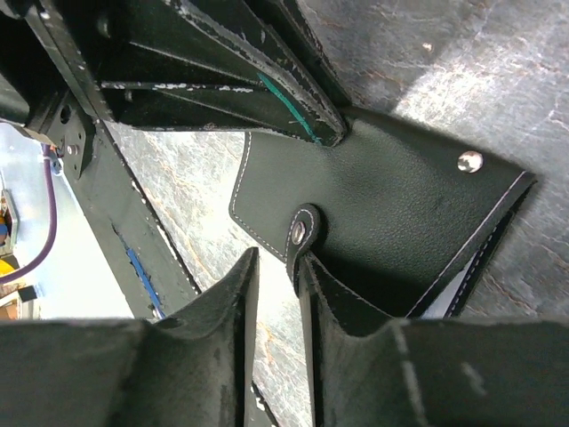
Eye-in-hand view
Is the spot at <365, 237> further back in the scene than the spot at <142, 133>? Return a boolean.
false

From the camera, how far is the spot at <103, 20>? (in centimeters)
8.7 cm

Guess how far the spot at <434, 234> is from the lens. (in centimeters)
11.3 cm

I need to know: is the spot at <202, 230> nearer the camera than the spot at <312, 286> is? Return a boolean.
false

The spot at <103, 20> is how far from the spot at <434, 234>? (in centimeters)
11.3 cm

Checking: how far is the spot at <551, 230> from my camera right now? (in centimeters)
10.0 cm

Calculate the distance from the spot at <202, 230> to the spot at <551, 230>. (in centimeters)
18.2 cm

